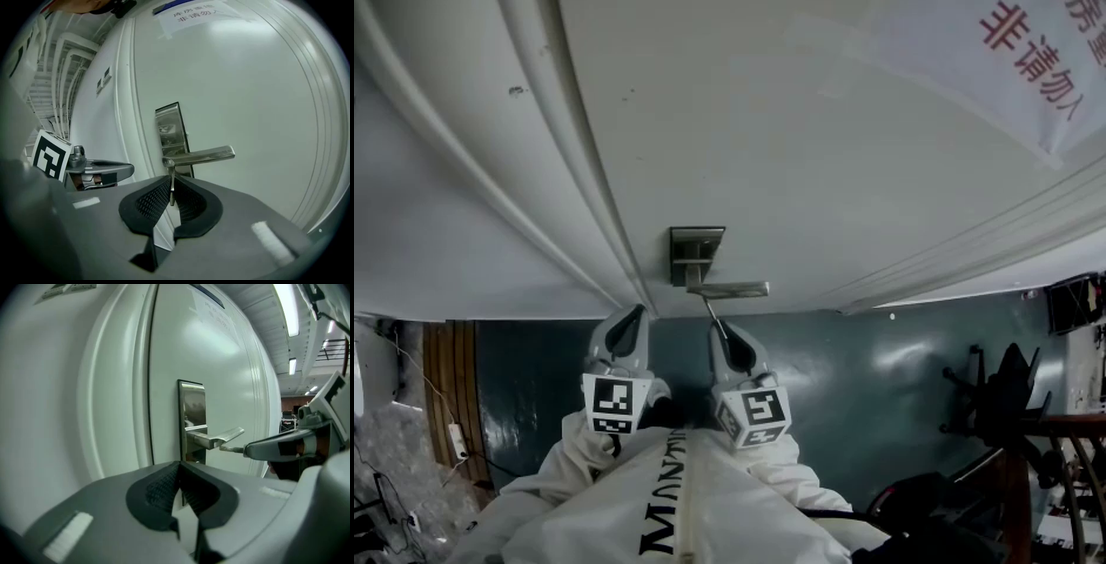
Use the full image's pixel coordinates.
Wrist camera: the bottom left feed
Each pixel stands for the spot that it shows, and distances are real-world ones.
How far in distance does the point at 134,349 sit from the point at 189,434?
0.192 meters

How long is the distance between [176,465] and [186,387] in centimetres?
14.3

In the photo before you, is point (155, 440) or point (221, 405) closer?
point (155, 440)

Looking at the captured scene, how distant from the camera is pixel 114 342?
0.333 ft

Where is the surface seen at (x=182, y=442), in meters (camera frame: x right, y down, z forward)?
(0.016, 0.038, 0.185)

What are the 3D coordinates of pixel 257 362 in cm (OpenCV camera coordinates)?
(65.9, -48.4, 47.8)

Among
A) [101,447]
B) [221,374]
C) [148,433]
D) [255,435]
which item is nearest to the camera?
[101,447]

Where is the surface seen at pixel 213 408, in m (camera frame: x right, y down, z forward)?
(0.105, -0.040, 0.233)

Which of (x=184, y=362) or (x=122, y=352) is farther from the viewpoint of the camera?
(x=184, y=362)

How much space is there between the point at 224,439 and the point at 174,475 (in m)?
0.115

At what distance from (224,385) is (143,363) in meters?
0.239

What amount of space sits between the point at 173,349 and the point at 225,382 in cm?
19.1

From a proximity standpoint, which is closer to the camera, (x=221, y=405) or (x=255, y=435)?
(x=221, y=405)

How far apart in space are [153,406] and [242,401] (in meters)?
0.361

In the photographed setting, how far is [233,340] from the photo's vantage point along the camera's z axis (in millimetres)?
287

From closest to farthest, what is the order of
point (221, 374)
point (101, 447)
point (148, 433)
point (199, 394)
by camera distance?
1. point (101, 447)
2. point (148, 433)
3. point (199, 394)
4. point (221, 374)

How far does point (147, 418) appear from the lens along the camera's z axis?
15.6 cm

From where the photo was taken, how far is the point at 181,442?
187 mm

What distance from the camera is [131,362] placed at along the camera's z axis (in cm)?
12.9

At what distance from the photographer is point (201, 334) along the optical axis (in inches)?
7.65

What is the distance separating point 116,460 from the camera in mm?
126

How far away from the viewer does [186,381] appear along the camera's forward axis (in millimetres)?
183

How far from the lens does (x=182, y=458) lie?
19.1cm
